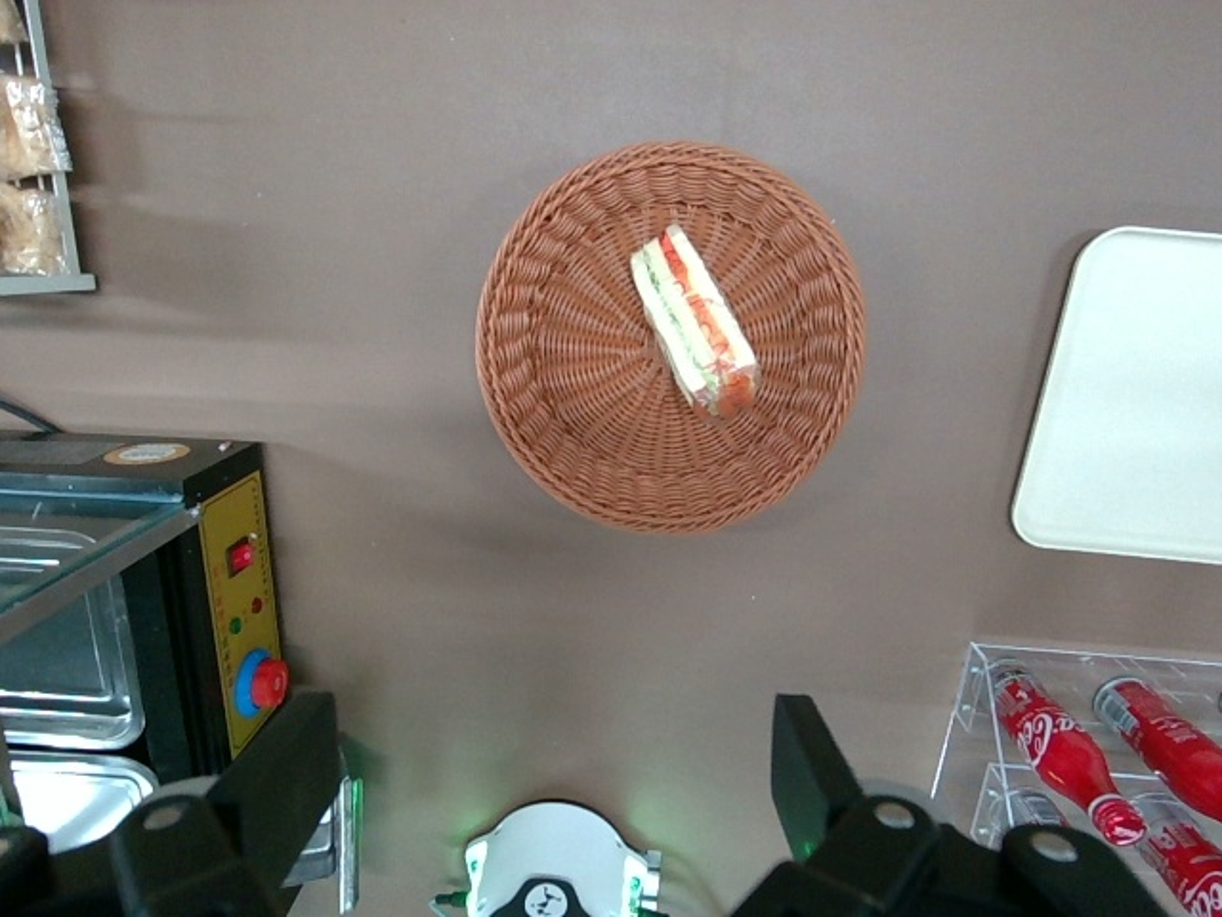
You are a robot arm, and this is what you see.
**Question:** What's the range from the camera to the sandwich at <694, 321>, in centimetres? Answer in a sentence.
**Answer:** The depth of the sandwich at <694, 321> is 50.8 centimetres.

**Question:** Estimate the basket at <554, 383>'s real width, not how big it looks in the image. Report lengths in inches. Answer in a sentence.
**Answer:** From the image, the width of the basket at <554, 383> is estimated at 11.5 inches.

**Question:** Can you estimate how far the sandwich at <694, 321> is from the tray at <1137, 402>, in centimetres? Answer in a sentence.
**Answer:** A straight line from the tray at <1137, 402> to the sandwich at <694, 321> would be 39.1 centimetres long.

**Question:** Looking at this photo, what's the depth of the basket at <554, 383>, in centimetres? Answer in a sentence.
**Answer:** The camera is separated from the basket at <554, 383> by 61.3 centimetres.

